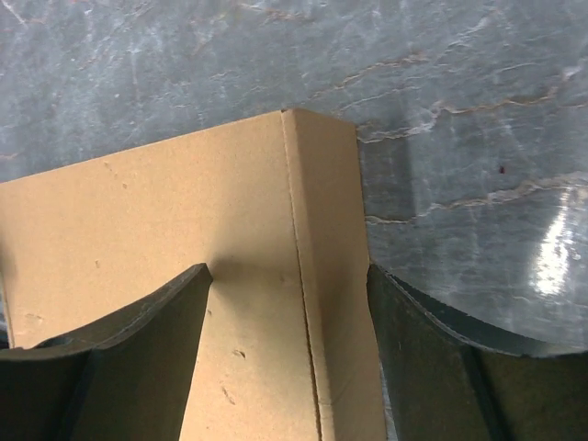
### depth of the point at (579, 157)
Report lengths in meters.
About 0.133 meters.

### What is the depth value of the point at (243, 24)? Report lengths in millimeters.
It's about 200 millimeters away.

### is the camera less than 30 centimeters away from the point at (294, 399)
yes

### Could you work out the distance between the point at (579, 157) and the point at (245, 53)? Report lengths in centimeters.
16.6 centimeters or so.

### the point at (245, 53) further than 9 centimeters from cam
yes

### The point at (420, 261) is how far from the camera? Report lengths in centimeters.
16.8 centimeters from the camera.

